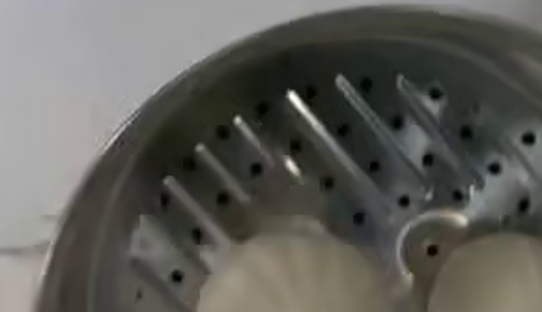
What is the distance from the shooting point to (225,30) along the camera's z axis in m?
0.45

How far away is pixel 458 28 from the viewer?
240mm

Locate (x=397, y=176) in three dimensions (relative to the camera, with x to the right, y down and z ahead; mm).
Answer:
(65, 11, 315)

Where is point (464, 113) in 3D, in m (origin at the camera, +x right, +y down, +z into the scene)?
(0.097, -0.021, 0.311)

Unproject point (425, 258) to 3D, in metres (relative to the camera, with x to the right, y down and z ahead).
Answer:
(0.081, 0.055, 0.320)

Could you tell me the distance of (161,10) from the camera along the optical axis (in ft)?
1.45

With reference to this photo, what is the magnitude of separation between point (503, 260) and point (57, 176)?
1.038 feet

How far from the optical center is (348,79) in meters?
0.31

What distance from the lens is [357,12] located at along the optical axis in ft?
0.77

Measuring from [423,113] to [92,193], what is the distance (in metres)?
0.17

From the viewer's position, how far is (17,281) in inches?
10.08

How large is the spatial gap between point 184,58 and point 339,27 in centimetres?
22.8

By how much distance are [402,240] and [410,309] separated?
3.9 centimetres

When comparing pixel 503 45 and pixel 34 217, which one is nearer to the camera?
pixel 503 45

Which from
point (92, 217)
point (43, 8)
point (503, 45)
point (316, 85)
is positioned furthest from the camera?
point (43, 8)

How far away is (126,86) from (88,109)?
32mm

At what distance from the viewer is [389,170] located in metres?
0.32

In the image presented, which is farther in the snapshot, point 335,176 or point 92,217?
point 335,176

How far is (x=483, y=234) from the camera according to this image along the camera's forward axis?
1.048 feet

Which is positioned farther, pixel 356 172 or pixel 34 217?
pixel 34 217

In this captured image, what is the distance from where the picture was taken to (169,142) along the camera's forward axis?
1.014ft

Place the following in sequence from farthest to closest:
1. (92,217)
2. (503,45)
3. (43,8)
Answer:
(43,8), (92,217), (503,45)

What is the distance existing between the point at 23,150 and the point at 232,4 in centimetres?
18.6
